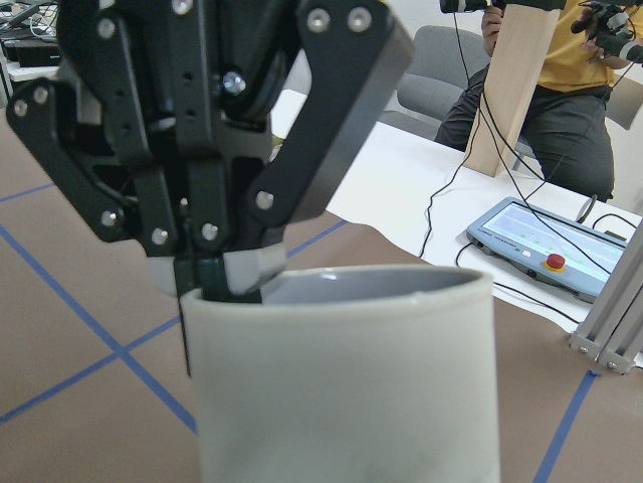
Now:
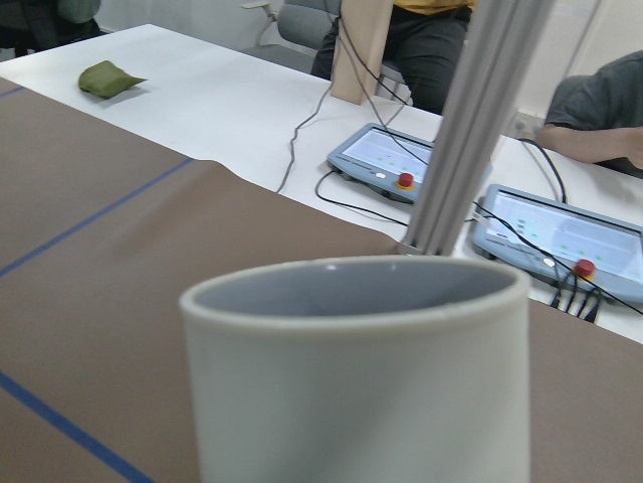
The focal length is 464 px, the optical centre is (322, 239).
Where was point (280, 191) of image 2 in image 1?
[422, 258]
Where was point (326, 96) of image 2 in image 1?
[460, 166]
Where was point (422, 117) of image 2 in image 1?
[563, 195]
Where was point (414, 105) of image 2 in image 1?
[551, 181]
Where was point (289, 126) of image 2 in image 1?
[425, 194]
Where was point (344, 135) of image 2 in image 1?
[480, 207]
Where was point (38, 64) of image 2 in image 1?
hidden
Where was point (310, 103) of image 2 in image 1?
[444, 172]
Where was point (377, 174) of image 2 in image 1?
[522, 252]
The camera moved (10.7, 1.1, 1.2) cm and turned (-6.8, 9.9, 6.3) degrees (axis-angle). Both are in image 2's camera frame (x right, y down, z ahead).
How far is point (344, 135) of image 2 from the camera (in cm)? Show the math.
In image 1: (480, 207)
Lens distortion: small
Without the rotation = (480, 207) rotated by (6.8, -9.9, -6.3) degrees = (389, 141)
Parallax in x = 389 - 344 = 45 px
Pixels from centre = 389 - 322 = 67 px
Depth = (focal length × move right - pixels from centre × move ahead) / parallax = (464 × 10.7 - 67 × 1.2) / 45 = (4964.8 - 80.4) / 45 = 4884.4 / 45 = 108.5 cm
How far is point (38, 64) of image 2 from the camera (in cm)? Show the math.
In image 1: hidden, so can't triangulate
Depth ≈ 119.8 cm
